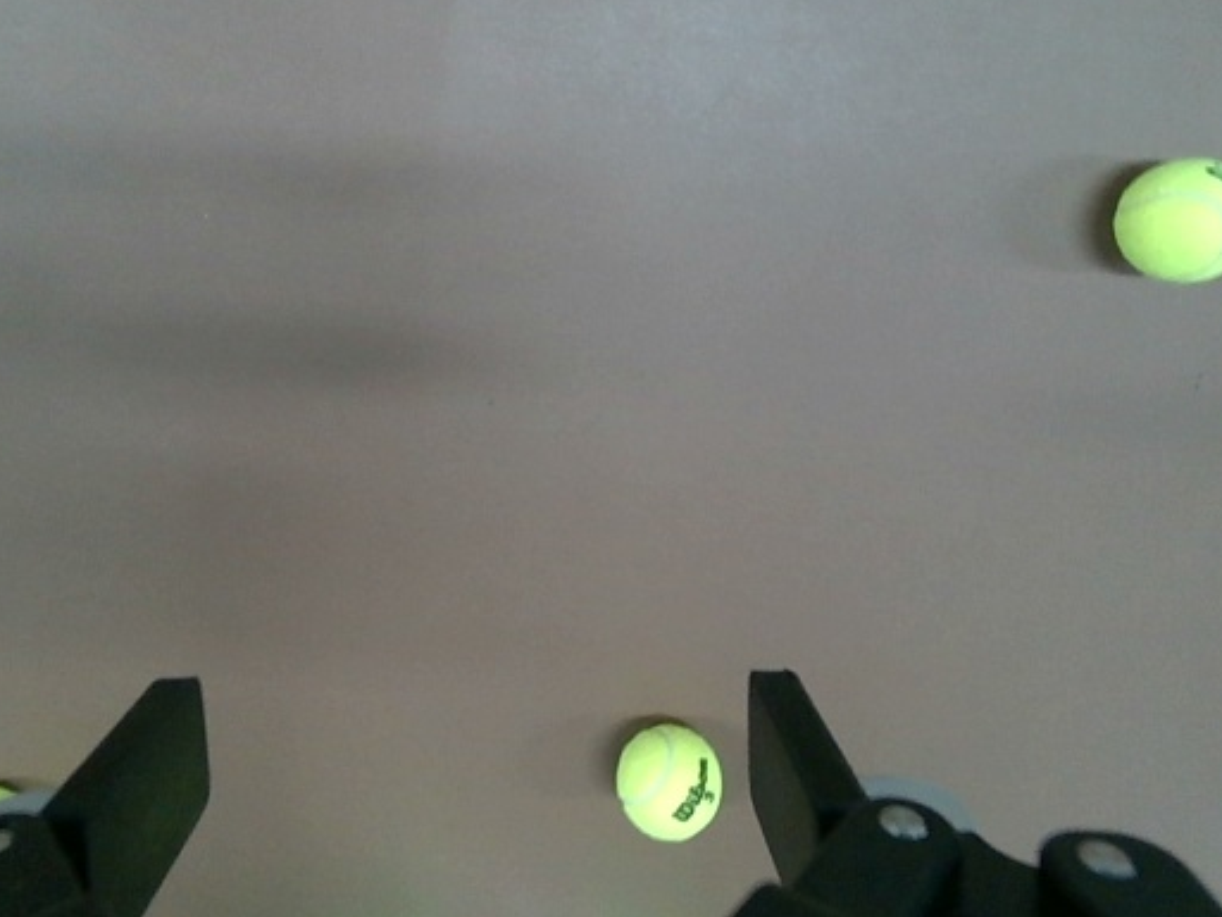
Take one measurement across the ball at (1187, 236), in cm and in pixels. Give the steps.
Physical span ≈ 6.5 cm
Opposite edges: (1187, 160), (1187, 282)
Span in the image = 282 - 160 = 122 px
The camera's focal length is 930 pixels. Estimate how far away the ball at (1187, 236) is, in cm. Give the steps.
Distance = focal length · physical span / span in the image = 930 · 6.5 / 122 = 49.5 cm
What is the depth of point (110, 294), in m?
0.537
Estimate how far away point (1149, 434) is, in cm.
56.6
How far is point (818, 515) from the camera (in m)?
0.580
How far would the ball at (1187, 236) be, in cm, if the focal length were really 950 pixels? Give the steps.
Distance = focal length · physical span / span in the image = 950 · 6.5 / 122 = 50.6 cm
